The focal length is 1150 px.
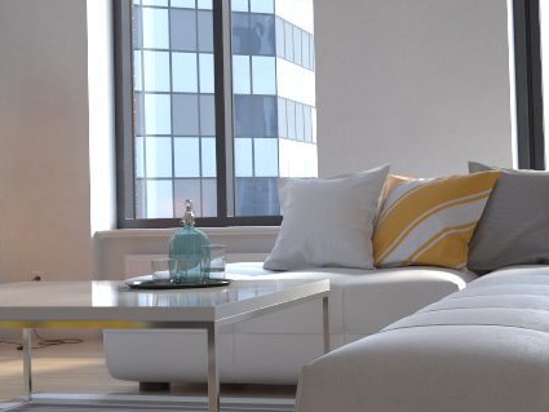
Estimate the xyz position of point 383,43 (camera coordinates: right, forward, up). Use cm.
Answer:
(56, 587, 84)

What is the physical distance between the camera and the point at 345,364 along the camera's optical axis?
1.86 meters

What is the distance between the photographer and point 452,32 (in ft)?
18.9

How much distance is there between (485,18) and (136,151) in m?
2.23

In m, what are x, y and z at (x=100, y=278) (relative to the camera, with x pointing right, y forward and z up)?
(-0.98, 6.44, -0.40)

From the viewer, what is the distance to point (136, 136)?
6.77 metres

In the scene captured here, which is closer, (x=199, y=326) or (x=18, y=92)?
(x=199, y=326)

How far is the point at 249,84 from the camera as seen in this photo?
21.5 feet

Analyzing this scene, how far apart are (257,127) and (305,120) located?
0.29m

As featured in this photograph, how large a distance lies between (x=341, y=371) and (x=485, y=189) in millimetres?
2895

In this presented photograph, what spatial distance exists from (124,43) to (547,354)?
5.17m

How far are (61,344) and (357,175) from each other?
7.06ft

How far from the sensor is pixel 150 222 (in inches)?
260

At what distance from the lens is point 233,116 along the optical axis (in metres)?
6.60

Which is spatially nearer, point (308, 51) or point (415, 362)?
point (415, 362)

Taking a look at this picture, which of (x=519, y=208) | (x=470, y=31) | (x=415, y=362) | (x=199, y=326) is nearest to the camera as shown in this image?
(x=415, y=362)

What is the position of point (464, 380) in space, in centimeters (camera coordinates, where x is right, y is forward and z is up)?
(30, 179, -27)

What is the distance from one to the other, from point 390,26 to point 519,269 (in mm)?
2115

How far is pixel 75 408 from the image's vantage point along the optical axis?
12.8ft

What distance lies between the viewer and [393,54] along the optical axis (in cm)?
586

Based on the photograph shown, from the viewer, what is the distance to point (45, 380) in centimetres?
474

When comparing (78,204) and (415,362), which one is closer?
(415,362)

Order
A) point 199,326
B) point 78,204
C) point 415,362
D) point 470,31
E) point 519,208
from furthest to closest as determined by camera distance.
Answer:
point 78,204, point 470,31, point 519,208, point 199,326, point 415,362
